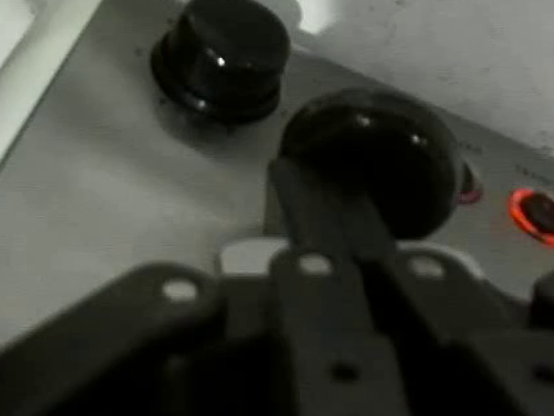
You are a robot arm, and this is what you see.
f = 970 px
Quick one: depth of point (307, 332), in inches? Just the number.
4.3
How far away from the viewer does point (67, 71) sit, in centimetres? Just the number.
19.7
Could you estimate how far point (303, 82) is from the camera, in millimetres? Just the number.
223
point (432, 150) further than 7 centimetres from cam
Yep
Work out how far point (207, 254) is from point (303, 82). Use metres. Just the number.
0.058
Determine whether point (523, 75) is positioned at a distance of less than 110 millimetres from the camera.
Nope
